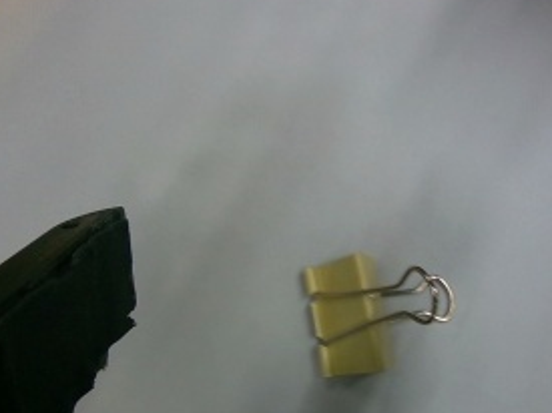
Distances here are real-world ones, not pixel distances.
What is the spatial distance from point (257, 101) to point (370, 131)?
0.053 metres

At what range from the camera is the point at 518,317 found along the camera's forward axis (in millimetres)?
165

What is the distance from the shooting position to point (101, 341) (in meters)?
0.077

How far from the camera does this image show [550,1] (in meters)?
0.199

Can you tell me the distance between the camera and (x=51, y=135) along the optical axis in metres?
0.206

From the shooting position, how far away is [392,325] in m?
0.169

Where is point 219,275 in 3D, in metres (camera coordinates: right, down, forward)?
(-0.023, 0.029, 0.181)

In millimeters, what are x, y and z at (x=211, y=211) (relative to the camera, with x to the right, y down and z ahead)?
(-27, 2, 189)

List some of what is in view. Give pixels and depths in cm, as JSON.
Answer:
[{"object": "white table", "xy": [282, 121], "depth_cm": 19.6}, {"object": "small gold binder clip", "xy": [342, 317], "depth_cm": 15.6}]

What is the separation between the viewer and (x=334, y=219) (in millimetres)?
182

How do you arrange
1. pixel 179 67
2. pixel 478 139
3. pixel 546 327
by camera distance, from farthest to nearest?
pixel 179 67, pixel 478 139, pixel 546 327

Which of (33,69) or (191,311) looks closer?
(191,311)

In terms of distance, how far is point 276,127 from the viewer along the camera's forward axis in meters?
0.196

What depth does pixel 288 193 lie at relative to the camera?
18.7cm

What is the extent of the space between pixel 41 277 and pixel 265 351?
120 mm

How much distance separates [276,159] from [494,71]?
0.108m

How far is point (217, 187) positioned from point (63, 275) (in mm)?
125

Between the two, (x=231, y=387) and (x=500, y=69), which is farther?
(x=500, y=69)
